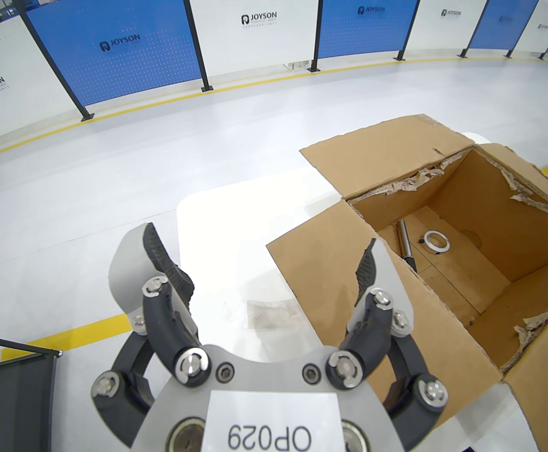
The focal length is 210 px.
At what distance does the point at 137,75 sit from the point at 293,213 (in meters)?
2.71

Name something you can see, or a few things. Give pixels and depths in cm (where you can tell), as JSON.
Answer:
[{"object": "flat clear plastic bag", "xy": [271, 313]}, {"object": "rod", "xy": [403, 240], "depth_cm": 40.0}, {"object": "ring", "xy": [436, 242]}]

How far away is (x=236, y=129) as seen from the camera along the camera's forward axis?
1876 millimetres

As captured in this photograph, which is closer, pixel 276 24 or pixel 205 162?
pixel 205 162

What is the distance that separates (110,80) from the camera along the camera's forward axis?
80.12 inches

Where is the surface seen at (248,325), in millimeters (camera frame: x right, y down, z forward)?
(-26, 155, 332)

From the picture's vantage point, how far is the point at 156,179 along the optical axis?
1535 mm

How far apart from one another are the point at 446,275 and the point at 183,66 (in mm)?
2893

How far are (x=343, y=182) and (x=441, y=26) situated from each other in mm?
4305

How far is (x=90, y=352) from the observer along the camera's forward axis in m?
0.89

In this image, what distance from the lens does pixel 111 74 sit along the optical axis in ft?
6.56

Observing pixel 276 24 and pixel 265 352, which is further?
pixel 276 24

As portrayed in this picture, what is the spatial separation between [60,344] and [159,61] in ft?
8.58

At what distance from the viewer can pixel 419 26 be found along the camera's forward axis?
2.47 meters

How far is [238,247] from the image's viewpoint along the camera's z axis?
418mm

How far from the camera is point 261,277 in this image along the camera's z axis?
38.0cm

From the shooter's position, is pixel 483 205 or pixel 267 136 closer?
pixel 483 205

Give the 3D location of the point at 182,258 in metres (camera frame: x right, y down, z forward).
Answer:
(-0.164, 0.055, 0.407)
